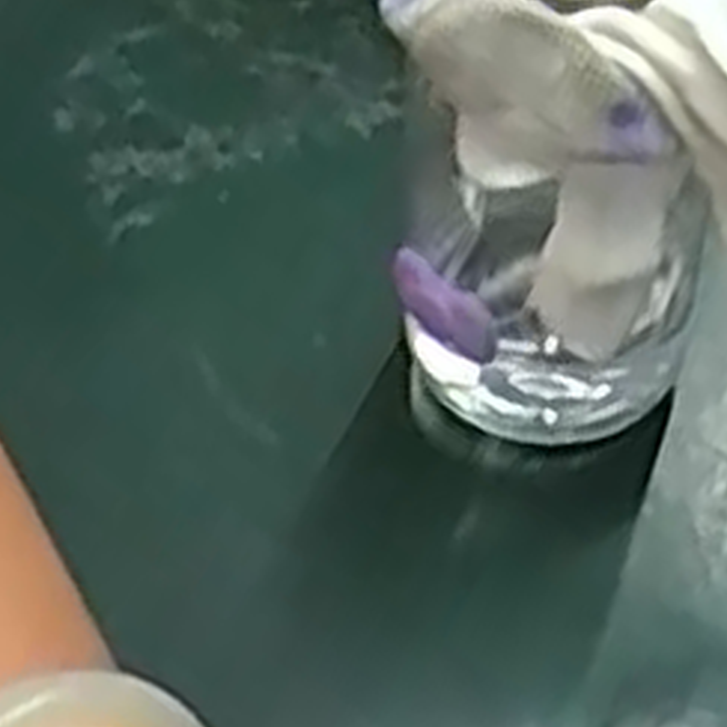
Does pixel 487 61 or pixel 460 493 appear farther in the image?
pixel 460 493

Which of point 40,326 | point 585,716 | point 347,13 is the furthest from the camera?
point 347,13

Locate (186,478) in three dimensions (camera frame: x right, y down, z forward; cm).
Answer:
(-3.8, 2.4, 41.3)

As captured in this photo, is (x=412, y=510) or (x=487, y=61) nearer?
(x=487, y=61)

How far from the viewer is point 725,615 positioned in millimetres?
393

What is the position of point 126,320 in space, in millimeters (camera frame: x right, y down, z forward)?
(-53, -10, 431)

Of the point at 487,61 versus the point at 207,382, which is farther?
the point at 207,382

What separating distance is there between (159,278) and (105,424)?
41mm

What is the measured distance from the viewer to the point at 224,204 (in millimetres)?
459

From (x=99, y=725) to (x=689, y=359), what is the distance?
16.8cm

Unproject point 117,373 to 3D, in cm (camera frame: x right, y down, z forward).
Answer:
(-5.4, 0.2, 42.4)

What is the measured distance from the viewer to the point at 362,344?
16.74 inches

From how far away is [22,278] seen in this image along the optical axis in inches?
17.23

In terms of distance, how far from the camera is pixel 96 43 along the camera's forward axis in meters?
0.485

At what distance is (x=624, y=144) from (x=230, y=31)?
0.641 feet

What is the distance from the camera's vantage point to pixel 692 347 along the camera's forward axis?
42.4 cm

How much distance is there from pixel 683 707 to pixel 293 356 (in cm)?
11.5

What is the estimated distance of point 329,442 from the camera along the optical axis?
416 mm

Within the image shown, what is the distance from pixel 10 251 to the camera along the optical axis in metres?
0.444

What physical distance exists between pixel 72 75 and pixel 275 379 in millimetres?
112

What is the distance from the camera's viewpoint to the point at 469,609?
0.403m

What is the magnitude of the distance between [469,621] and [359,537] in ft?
0.095

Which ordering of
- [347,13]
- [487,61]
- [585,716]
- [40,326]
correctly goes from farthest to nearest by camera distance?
[347,13]
[40,326]
[585,716]
[487,61]
